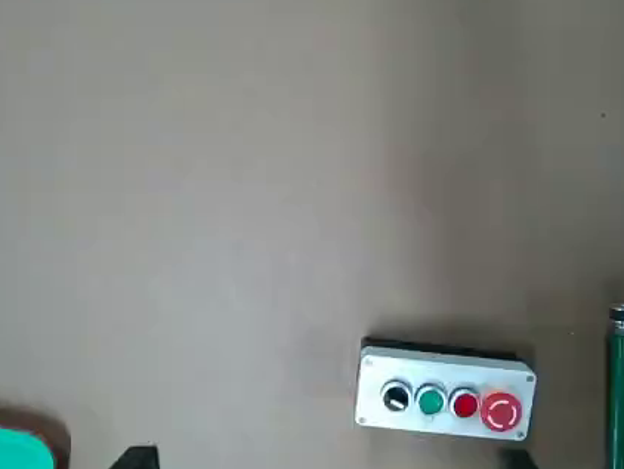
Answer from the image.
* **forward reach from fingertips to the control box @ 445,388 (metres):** 0.387
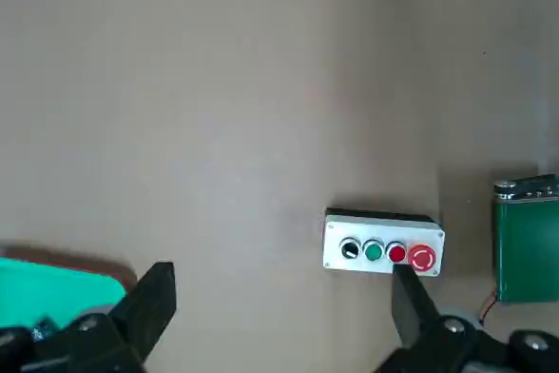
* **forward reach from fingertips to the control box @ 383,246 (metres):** 0.353
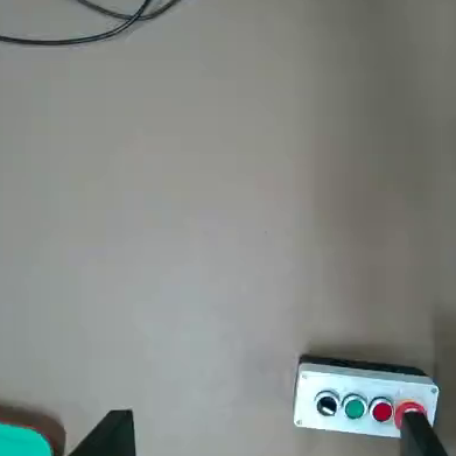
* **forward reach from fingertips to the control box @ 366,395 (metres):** 0.375
